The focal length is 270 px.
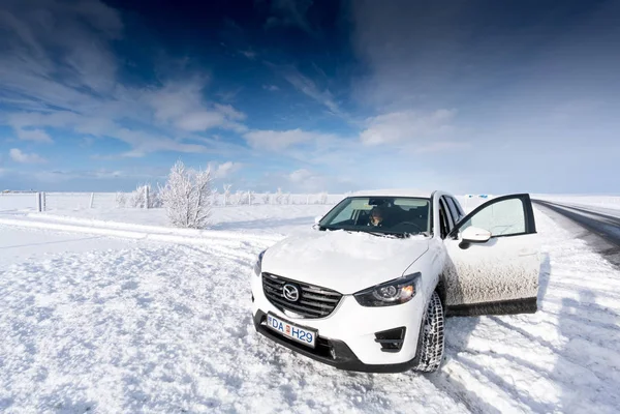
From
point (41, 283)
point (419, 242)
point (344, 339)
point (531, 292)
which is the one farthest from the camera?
point (41, 283)

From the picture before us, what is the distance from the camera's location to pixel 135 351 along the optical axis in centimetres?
261

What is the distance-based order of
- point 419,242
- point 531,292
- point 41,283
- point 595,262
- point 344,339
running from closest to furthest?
point 344,339 → point 419,242 → point 531,292 → point 41,283 → point 595,262

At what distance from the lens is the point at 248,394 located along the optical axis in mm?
2119

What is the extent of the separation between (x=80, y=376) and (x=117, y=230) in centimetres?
851

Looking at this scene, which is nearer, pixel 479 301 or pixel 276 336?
pixel 276 336

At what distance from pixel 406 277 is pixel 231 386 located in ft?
5.40

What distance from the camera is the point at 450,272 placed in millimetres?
2977

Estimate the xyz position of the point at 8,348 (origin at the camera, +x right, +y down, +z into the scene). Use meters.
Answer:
(-2.81, 1.32, 2.56)

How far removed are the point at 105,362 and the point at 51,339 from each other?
826 mm

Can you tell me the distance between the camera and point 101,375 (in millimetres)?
2266

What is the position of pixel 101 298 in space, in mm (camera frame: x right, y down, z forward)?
(-2816, 1237, 3709)

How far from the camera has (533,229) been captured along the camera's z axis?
320cm

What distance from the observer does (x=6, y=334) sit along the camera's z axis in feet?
9.07

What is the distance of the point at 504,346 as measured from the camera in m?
2.81

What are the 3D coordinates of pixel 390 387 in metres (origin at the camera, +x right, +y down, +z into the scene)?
(0.65, 1.47, 2.24)

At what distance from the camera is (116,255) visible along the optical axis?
19.3 ft

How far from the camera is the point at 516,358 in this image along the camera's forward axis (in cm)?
263

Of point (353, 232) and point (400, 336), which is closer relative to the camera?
point (400, 336)

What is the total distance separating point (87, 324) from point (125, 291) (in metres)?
0.97

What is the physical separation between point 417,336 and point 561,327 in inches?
93.4

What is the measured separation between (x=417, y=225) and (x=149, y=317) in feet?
11.1

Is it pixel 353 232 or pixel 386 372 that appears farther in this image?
pixel 353 232
